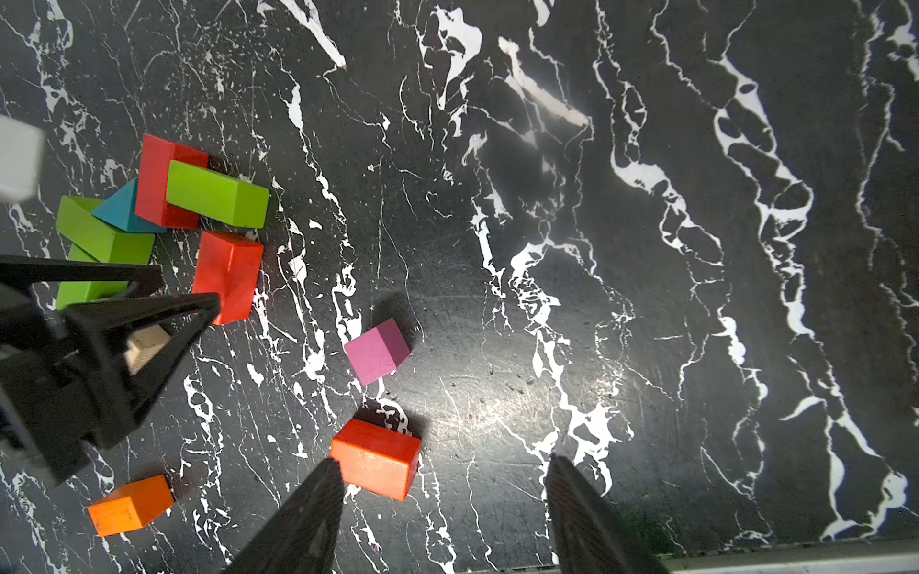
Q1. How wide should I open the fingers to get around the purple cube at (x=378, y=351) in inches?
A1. About 1.5 inches.

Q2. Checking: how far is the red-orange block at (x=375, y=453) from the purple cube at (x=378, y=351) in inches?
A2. About 2.7 inches.

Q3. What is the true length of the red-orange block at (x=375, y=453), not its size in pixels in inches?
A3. About 2.5 inches.

